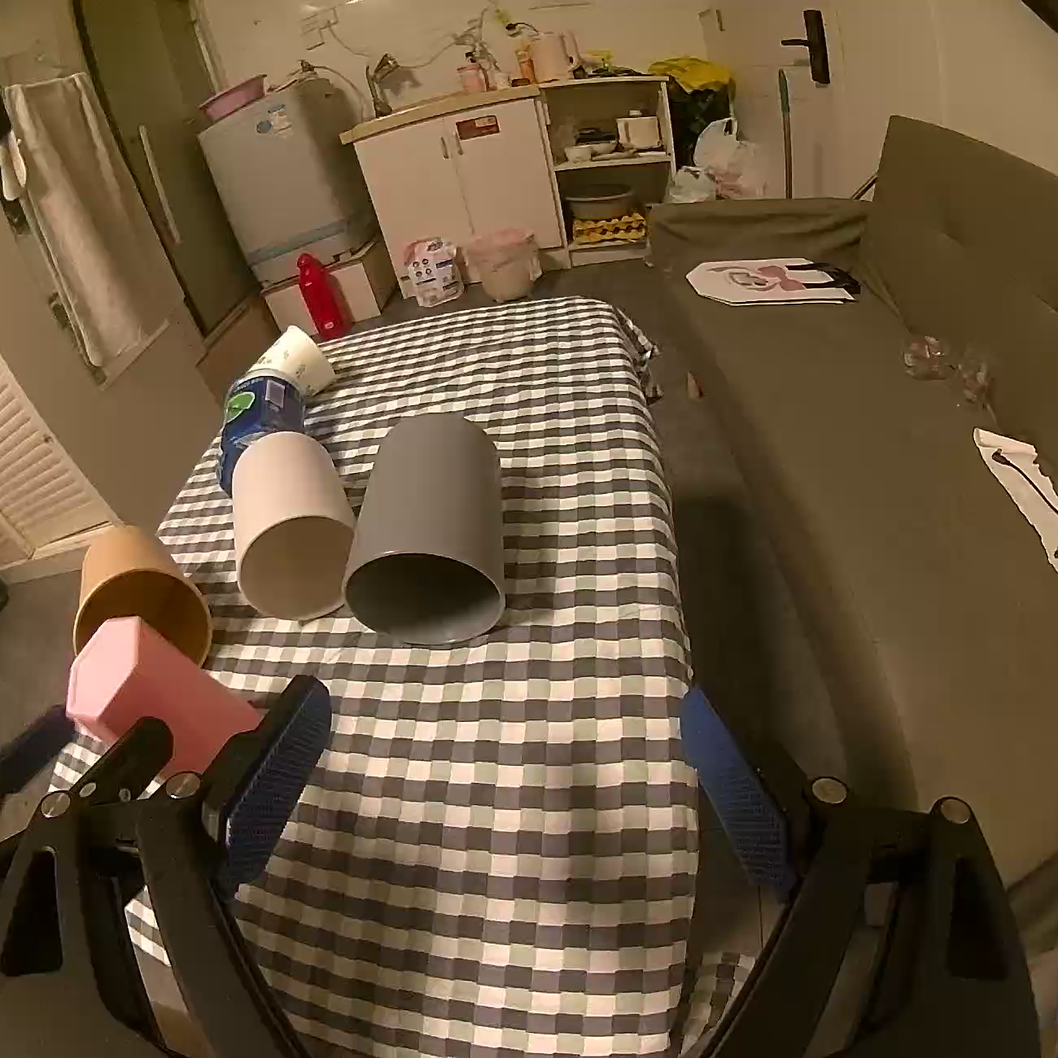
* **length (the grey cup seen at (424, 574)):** 114 mm
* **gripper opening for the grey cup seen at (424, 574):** 64 mm
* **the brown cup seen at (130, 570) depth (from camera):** 206 mm
